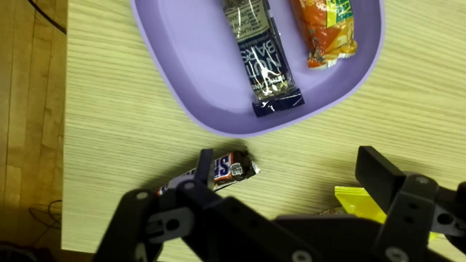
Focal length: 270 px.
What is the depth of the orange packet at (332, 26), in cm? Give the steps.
Physical size ≈ 4.1 cm
Opposite edges: (301, 36), (353, 21)
Size in the image = √((353 − 301)² + (36 − 21)²) = 54 px
Distance from the camera = focal length × physical size / size in the image = 270 × 4.1 / 54 = 20.5 cm
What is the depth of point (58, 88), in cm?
96.2
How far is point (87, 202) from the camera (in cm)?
28.7
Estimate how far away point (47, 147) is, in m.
1.04
